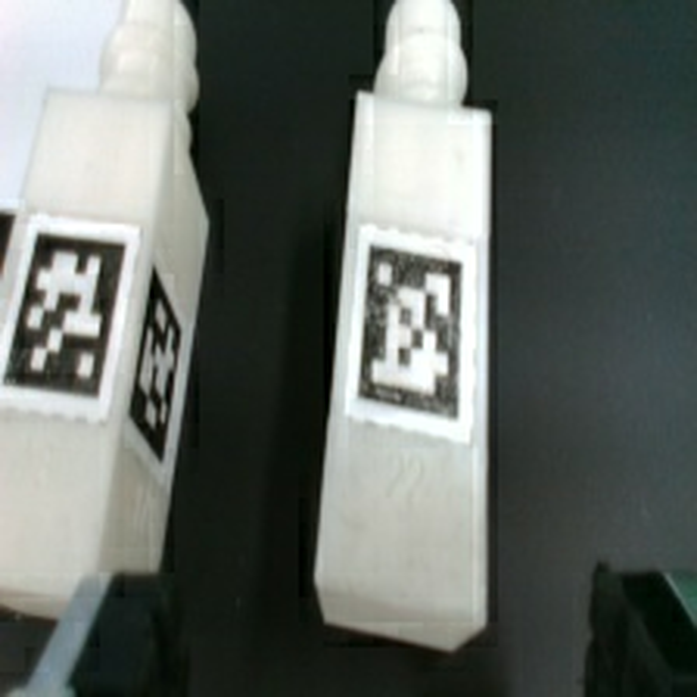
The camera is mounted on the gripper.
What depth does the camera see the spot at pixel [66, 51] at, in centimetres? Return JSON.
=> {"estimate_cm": 15.0}
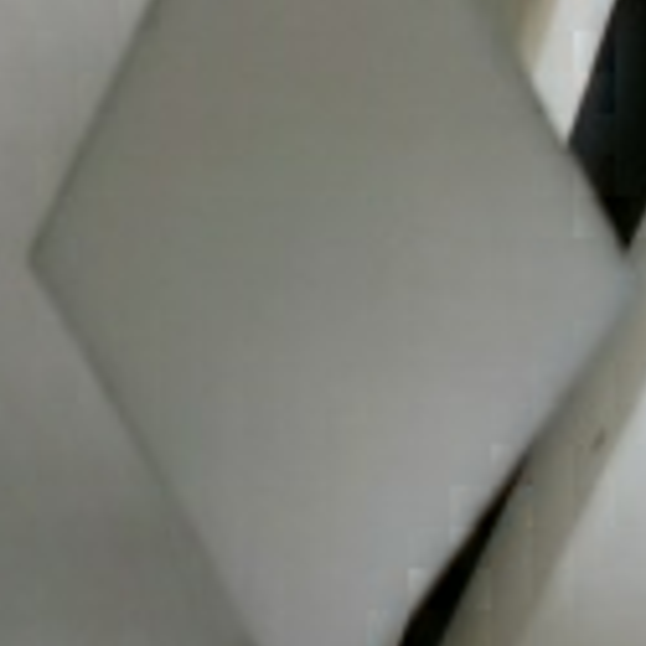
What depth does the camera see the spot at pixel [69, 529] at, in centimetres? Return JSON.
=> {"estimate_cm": 15.8}
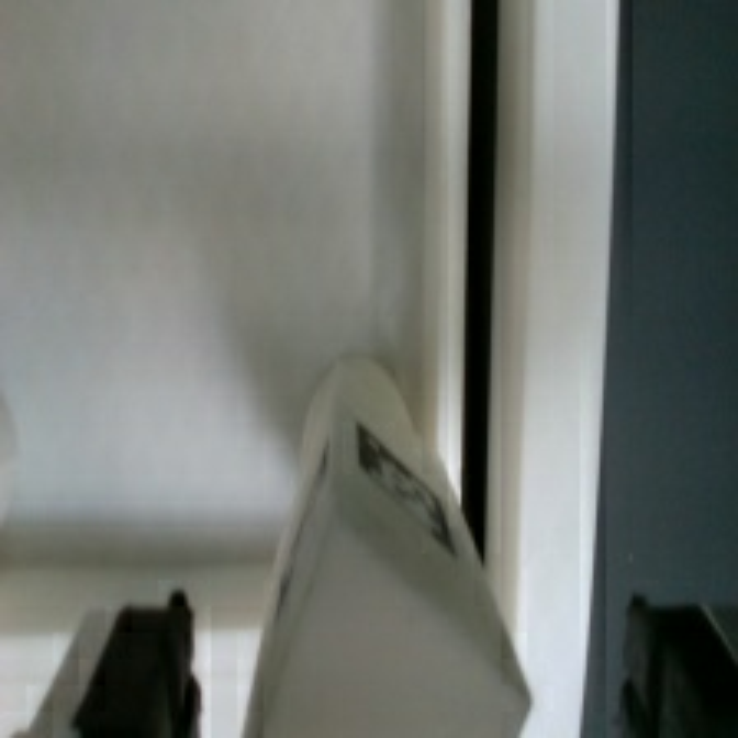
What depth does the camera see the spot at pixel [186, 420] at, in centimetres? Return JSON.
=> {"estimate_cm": 15.0}
